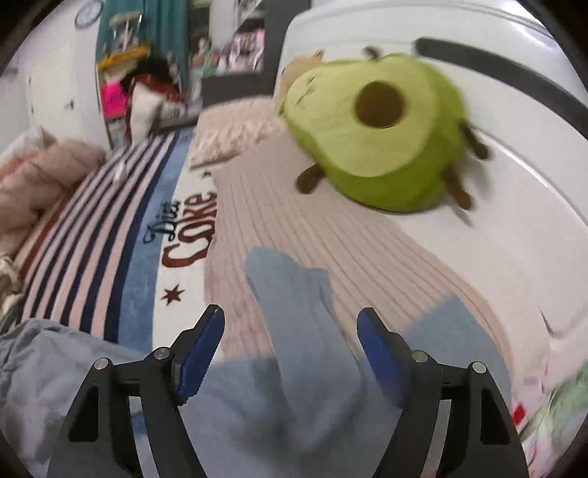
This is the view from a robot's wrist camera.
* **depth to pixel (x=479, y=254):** 22 cm
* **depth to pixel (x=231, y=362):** 19 cm
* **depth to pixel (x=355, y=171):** 30 cm
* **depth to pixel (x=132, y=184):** 56 cm
